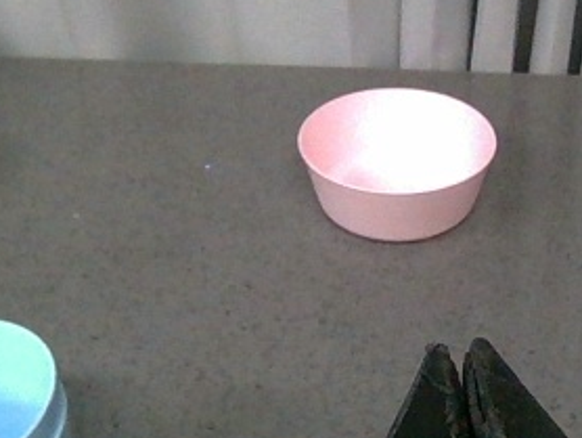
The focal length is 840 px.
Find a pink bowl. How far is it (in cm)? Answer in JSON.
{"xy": [396, 158], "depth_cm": 56.1}
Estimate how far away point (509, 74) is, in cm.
68.7
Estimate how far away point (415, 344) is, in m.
0.426
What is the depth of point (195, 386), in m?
0.402
